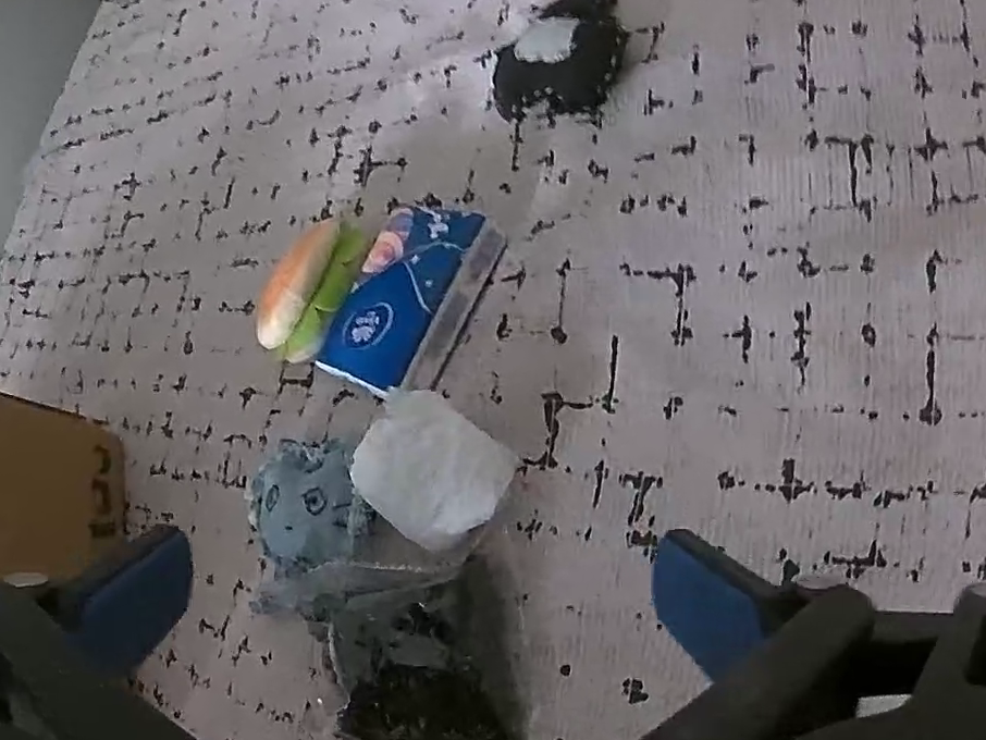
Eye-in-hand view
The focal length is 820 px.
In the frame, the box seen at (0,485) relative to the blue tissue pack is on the left.
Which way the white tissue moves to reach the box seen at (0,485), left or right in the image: left.
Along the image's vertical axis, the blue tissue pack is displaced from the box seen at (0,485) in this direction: up.
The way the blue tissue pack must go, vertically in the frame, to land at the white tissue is down.
